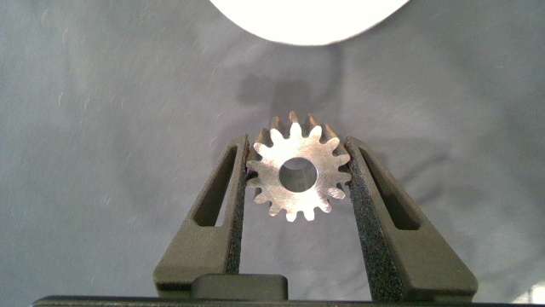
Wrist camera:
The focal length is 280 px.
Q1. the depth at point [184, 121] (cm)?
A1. Approximately 16.6 cm.

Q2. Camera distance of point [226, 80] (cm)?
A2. 16.0 cm or so.

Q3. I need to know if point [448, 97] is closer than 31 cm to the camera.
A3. Yes

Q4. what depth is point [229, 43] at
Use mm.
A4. Looks like 154 mm.

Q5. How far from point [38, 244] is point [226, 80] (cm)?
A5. Roughly 17.3 cm.

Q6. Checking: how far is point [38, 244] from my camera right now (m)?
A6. 0.188 m from the camera.

